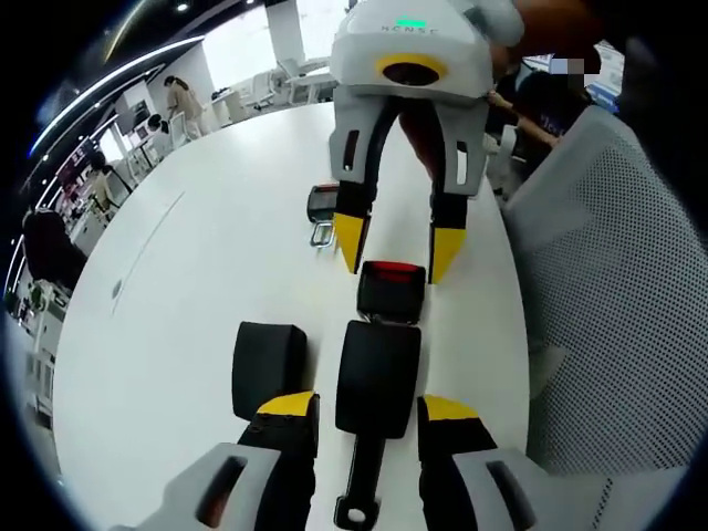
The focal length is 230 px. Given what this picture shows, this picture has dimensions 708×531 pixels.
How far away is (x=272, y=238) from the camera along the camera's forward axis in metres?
0.253

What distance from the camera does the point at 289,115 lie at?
0.520 m

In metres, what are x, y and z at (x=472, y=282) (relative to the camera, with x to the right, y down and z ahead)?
(0.102, 0.001, 0.204)

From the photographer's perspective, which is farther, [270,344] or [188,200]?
[188,200]

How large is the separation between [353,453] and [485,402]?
10.7cm

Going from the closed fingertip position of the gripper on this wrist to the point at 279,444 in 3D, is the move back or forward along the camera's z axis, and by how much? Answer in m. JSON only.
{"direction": "back", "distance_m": 0.052}

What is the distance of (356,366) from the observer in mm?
146

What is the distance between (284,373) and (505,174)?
1.078 meters

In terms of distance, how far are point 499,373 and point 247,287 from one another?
0.248 m

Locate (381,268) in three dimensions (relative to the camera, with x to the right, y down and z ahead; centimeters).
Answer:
(1.4, -1.1, 18.4)

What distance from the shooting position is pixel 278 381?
14.5cm

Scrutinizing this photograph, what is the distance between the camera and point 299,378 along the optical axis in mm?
165

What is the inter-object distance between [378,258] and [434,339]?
9.2 centimetres

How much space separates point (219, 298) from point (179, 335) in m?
0.068

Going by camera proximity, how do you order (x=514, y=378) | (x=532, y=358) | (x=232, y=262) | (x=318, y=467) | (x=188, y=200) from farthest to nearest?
(x=188, y=200) > (x=232, y=262) > (x=532, y=358) > (x=514, y=378) > (x=318, y=467)

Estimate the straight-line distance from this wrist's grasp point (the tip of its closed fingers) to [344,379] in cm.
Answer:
3.2

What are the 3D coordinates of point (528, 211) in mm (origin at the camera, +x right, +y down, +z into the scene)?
(198, -84, 225)

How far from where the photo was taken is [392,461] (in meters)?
0.135

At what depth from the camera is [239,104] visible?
2.317 meters

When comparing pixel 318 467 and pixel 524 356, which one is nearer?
pixel 318 467

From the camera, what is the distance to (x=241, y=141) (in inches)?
18.26

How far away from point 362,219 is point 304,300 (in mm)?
92

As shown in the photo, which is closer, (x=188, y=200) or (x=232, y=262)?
(x=232, y=262)

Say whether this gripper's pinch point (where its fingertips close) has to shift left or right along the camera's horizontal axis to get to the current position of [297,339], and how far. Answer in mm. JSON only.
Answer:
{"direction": "left", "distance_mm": 52}

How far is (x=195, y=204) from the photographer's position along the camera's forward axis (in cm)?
32.3

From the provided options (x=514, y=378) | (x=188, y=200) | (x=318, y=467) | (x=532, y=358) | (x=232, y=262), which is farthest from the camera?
(x=188, y=200)

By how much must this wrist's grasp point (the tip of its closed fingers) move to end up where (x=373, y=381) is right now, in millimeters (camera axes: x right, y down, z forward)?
(3, 4, 25)
